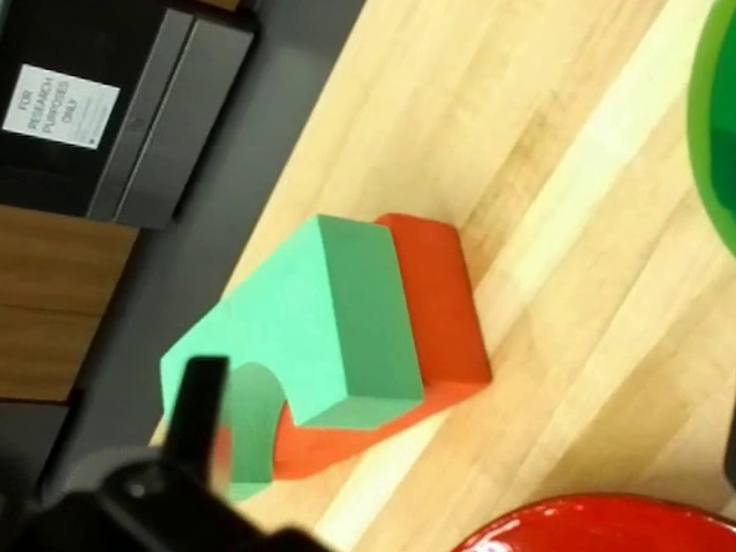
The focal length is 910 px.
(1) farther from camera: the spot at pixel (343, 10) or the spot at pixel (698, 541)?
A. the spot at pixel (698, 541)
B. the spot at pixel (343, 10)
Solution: B.
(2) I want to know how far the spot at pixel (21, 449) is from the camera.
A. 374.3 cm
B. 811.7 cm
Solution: A.
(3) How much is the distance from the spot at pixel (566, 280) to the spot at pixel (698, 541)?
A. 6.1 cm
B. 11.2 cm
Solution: B.
